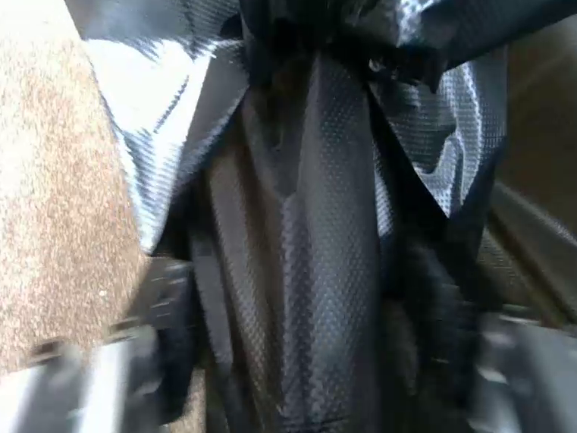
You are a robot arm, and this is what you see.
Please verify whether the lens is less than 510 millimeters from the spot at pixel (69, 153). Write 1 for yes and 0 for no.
1
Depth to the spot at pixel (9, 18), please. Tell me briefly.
Around 326 millimeters.
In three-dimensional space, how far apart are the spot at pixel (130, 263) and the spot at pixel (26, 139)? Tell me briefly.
roughly 122 millimeters
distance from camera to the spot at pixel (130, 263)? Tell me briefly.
314 millimeters or so.
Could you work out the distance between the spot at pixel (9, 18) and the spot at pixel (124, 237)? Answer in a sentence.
That's roughly 189 millimeters.
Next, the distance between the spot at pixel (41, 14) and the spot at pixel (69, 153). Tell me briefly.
Looks like 110 millimeters.
